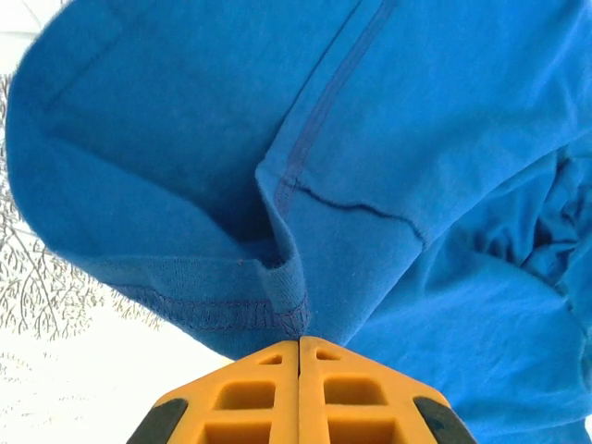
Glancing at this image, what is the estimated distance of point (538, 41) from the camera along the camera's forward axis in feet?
0.83

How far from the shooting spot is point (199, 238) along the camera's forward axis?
15.2 cm

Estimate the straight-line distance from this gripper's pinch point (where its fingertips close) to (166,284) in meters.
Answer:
0.06

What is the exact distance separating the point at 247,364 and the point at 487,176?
21.1 cm

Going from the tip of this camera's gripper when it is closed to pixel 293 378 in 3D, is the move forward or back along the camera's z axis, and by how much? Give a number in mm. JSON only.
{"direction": "back", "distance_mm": 23}

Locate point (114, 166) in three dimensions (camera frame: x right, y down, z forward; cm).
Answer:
(-7.4, -2.3, 15.1)

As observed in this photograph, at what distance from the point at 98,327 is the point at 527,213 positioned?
1.012 ft

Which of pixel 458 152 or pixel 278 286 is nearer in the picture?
pixel 278 286

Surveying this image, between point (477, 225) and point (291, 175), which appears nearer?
point (291, 175)

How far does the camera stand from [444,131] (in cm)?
22.6

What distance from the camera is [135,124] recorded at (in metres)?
0.15

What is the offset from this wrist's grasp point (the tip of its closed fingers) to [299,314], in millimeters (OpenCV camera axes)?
(0, -4, 27)

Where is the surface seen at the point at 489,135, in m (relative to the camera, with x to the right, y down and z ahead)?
(0.130, -0.057, 0.237)

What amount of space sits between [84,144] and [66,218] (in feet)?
0.10

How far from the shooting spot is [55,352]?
154 mm

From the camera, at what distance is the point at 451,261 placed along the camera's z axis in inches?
10.16

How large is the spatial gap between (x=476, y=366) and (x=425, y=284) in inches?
4.76

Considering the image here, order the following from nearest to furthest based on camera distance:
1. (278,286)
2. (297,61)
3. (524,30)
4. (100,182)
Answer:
(278,286)
(100,182)
(297,61)
(524,30)

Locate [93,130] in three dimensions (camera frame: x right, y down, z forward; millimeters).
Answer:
(-80, -37, 147)

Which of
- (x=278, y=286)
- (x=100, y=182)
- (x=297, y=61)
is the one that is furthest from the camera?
(x=297, y=61)

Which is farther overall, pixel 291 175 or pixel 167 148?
pixel 291 175

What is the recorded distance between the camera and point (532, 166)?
276mm

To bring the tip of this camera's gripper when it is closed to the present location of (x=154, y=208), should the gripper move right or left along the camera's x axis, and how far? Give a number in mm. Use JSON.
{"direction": "left", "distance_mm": 59}

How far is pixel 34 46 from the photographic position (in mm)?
131

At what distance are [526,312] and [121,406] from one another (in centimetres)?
31.3

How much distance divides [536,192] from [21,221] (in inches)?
13.25

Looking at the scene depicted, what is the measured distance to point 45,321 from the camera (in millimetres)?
150
